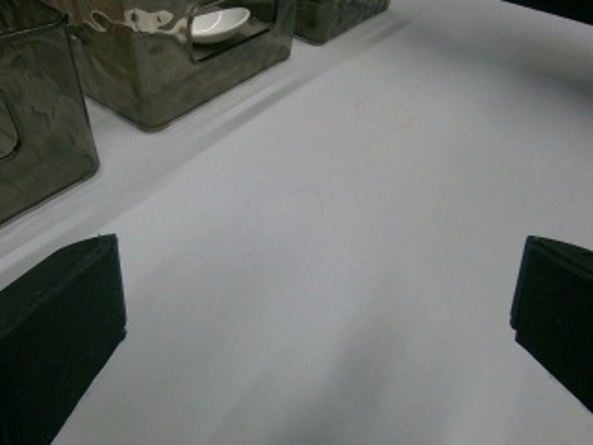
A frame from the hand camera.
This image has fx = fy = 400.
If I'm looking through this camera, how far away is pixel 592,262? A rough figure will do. 0.08 meters.
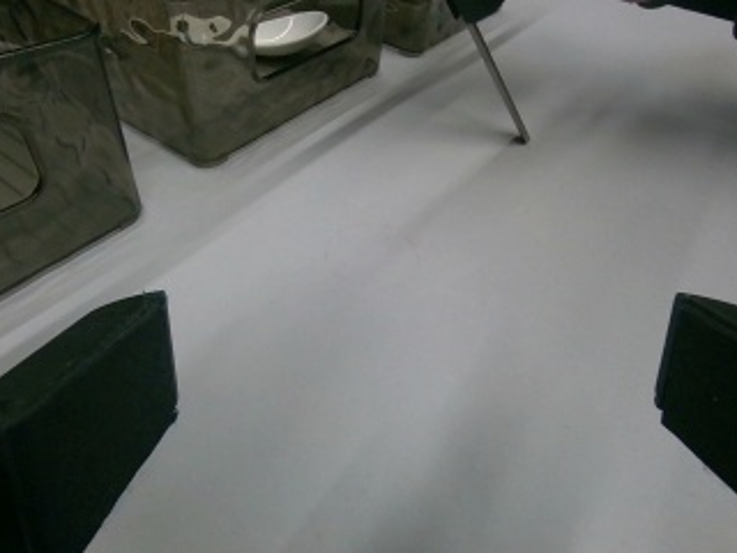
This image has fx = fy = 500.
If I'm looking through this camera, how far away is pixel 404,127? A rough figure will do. 0.28 meters.
